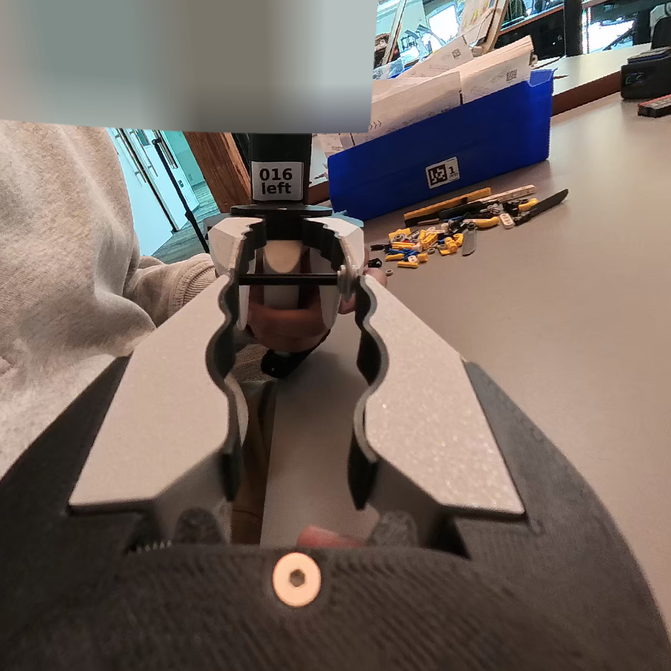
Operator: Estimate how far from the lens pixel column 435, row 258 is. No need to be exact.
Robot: Close to 394 mm.
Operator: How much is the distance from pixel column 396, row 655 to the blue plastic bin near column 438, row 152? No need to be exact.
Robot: ~551 mm
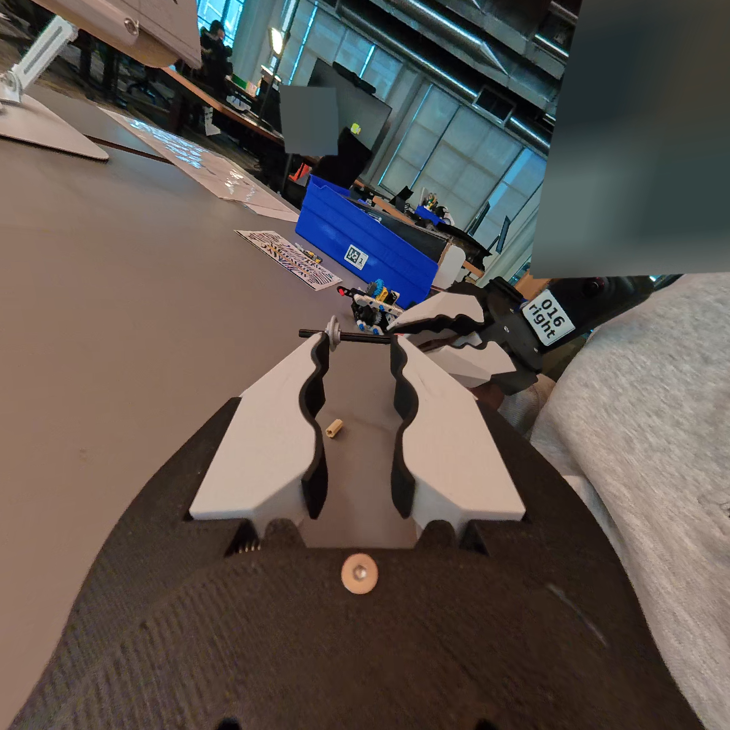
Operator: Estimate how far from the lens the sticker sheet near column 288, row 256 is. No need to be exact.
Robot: Close to 468 mm.
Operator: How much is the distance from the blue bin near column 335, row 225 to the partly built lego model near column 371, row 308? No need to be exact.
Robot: ~238 mm
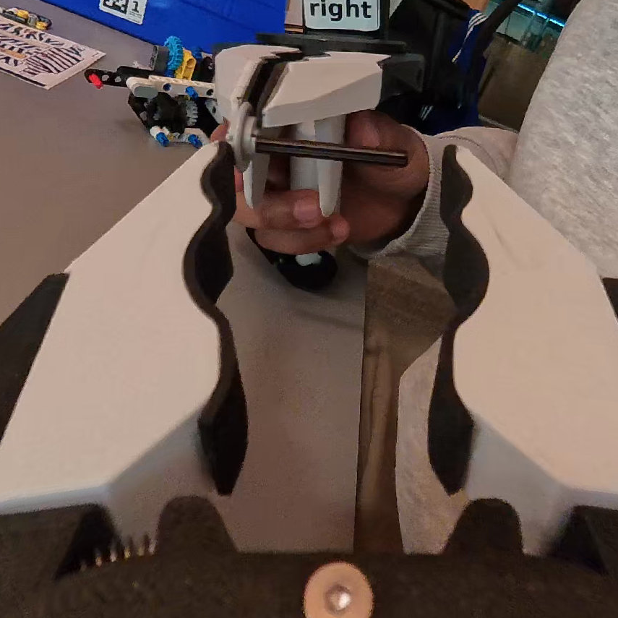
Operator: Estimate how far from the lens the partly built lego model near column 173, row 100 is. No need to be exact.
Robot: Close to 379 mm.
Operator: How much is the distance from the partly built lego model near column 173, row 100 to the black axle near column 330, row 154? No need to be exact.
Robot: ~257 mm
